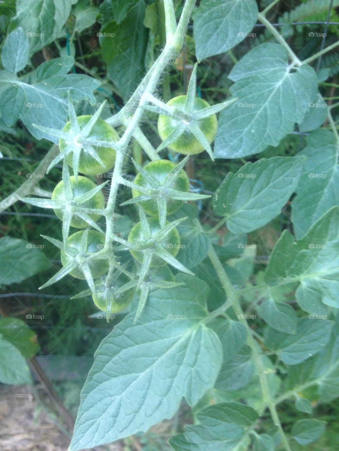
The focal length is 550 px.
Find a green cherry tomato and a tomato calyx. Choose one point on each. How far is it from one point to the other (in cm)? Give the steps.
Green cherry tomato: pixel (101, 151), depth ≈ 20.5 cm
Tomato calyx: pixel (160, 189), depth ≈ 19.3 cm
Difference across the image ≈ 2.7 cm
Depth difference = 20.5 - 19.3 = 1.2 cm
Total distance = sqrt(difference across the image^2 + depth difference^2) = sqrt(2.7^2 + 1.2^2) = 3.0 cm
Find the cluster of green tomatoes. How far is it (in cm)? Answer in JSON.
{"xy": [147, 196], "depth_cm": 19.6}
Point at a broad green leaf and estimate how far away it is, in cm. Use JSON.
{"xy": [264, 102], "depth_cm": 25.2}
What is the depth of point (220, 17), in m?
0.249
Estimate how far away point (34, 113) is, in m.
0.256
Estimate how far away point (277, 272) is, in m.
0.238
